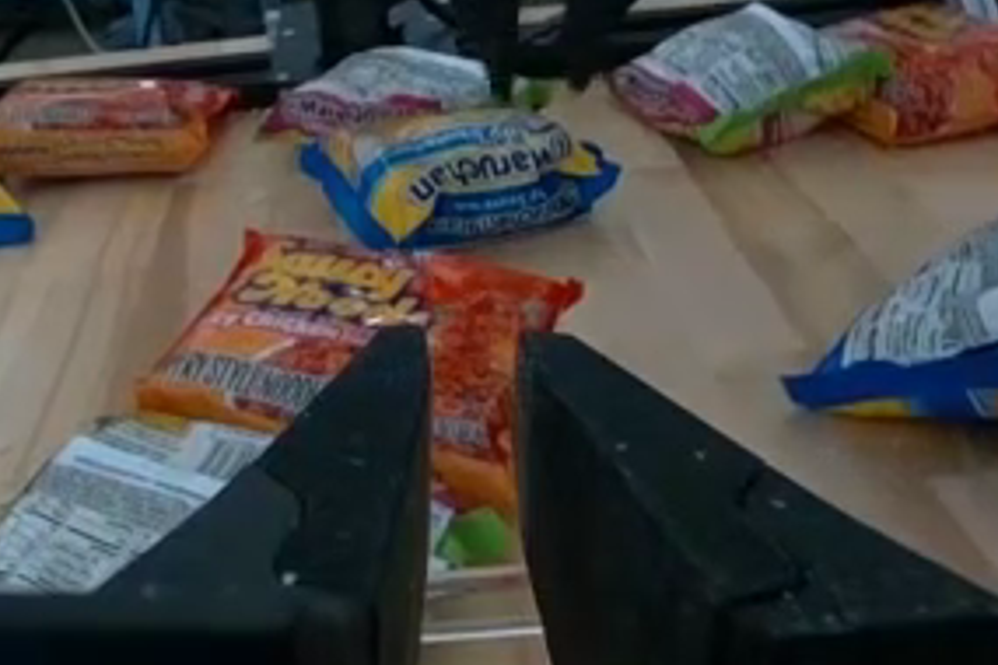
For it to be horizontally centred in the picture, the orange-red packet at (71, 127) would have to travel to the right.
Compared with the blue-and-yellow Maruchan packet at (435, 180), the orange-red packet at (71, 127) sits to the left in the photo.
